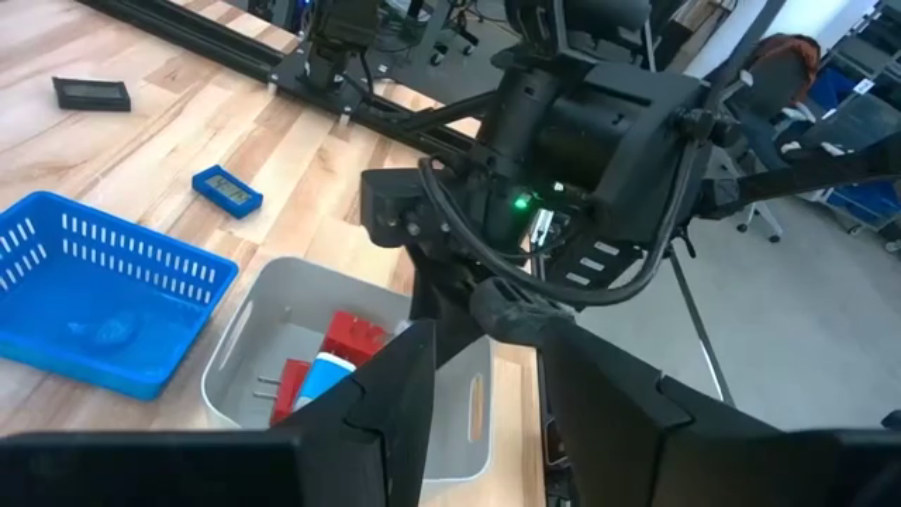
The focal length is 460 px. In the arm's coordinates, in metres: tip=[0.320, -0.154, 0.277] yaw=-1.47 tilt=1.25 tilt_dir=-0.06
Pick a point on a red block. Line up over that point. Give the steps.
Red block: at (355, 338)
Where the gripper would land: below the image
Offset right in the image ≈ 0.005 m
Offset up in the image ≈ 0.165 m
Image right, in the arm's axes = (cos(yaw), sin(yaw)) = (cos(-1.47), sin(-1.47)) = (0.101, -0.995)
Image up, in the arm's axes = (-sin(yaw), cos(yaw)) = (0.995, 0.101)
Move = offset right × image right + offset up × image up = 0.005 × (0.101, -0.995) + 0.165 × (0.995, 0.101) = (0.165, 0.012) m
Goal = tip + move = (0.320, -0.154) + (0.165, 0.012) = (0.485, -0.142) m
Length of the move = √(0.165² + 0.012²) = 0.165 m
Lined up before the move (within 0.02 m)? 0.165 ≥ 0.02, so no
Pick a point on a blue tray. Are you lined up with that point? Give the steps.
Blue tray: at (110, 289)
Where the gripper would land: below the image
Offset right in the image ≈ -0.188 m
Offset up in the image ≈ 0.190 m
Image right, in the arm's axes = (cos(yaw), sin(yaw)) = (cos(-1.47), sin(-1.47)) = (0.101, -0.995)
Image up, in the arm's axes = (-sin(yaw), cos(yaw)) = (0.995, 0.101)
Move = offset right × image right + offset up × image up = -0.188 × (0.101, -0.995) + 0.190 × (0.995, 0.101) = (0.170, 0.206) m
Goal = tip + move = (0.320, -0.154) + (0.170, 0.206) = (0.490, 0.052) m
Length of the move = √(0.170² + 0.206²) = 0.267 m
Lined up (within 0.02 m)? 0.267 ≥ 0.02, so no
